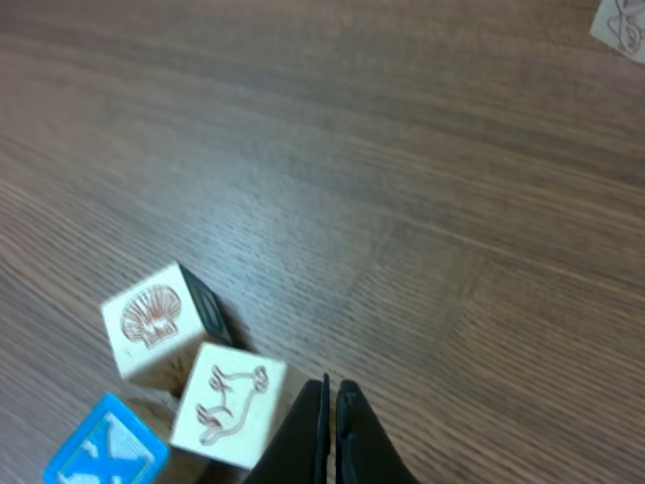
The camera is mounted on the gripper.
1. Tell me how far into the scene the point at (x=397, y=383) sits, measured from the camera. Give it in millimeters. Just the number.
149
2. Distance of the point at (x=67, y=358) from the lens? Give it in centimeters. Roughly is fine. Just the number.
18
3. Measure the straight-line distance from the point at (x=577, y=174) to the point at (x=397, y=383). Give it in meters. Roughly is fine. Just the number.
0.11
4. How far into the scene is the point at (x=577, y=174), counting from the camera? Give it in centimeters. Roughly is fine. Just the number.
17
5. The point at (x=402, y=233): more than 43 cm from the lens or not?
Nope
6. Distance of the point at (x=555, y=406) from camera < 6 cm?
Nope
